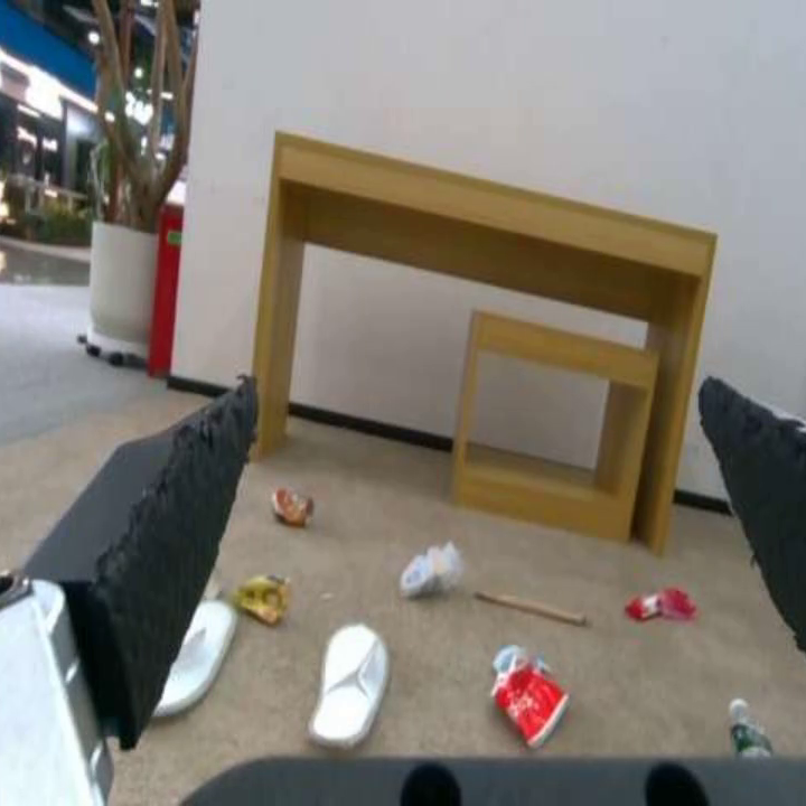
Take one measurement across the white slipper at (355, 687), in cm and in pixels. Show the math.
True span ≈ 9.2 cm
Edge pixels: (322, 680), (382, 693)
Span in the image = √((382 - 322)² + (693 - 680)²) = 61 px
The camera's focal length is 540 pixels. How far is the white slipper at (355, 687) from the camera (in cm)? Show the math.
Depth = focal length × true span / span in the image = 540 × 9.2 / 61 = 81.4 cm
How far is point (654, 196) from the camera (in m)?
2.17
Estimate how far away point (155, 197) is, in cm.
246.1
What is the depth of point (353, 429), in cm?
223.6
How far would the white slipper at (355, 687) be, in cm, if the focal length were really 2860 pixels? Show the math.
Depth = focal length × true span / span in the image = 2860 × 9.2 / 61 = 431.3 cm
